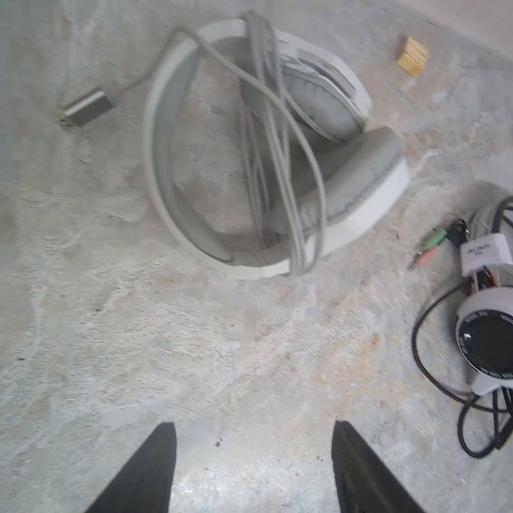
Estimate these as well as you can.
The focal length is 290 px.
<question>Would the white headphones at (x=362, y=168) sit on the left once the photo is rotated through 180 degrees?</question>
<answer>Yes</answer>
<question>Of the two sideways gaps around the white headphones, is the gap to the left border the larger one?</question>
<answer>Yes</answer>
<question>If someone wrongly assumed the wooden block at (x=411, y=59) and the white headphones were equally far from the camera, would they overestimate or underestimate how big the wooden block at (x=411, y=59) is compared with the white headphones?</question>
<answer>Underestimate</answer>
